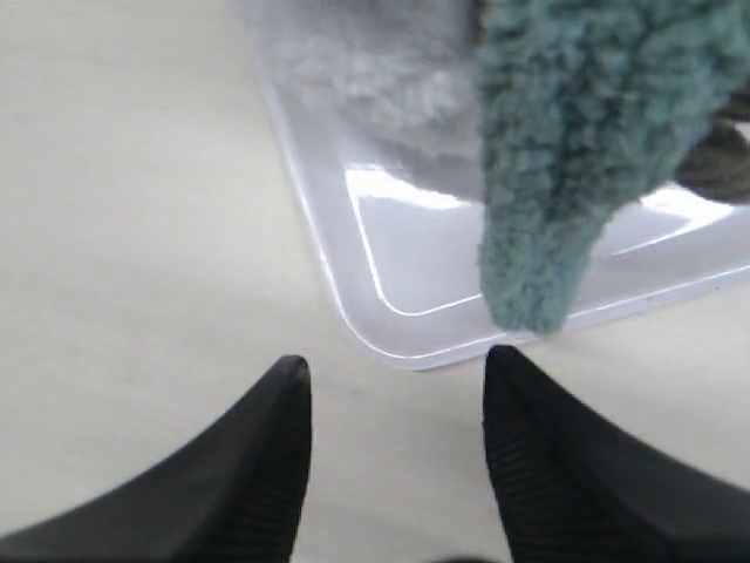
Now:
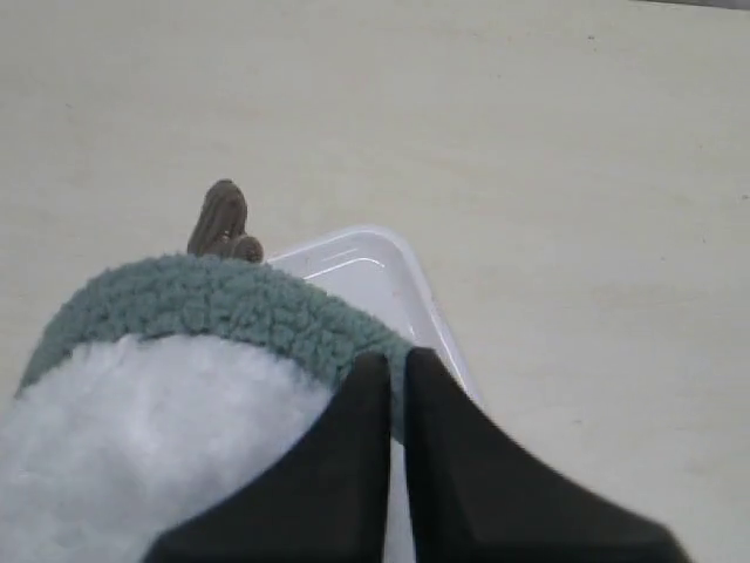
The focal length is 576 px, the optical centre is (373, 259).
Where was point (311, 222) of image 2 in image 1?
out of view
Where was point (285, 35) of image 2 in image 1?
out of view
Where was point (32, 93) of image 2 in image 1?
out of view
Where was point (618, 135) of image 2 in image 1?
out of view
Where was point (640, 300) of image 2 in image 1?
out of view
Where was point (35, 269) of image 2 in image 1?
out of view
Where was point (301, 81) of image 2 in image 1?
out of view
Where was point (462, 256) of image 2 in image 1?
out of view
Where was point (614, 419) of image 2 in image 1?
out of view
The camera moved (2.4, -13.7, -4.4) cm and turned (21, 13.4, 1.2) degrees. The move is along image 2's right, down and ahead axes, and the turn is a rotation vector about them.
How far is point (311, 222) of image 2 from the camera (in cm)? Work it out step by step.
In image 1: out of view, so can't triangulate
Estimated depth ≈ 35.9 cm
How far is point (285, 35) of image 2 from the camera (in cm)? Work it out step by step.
In image 1: out of view, so can't triangulate
Estimated depth ≈ 42.7 cm
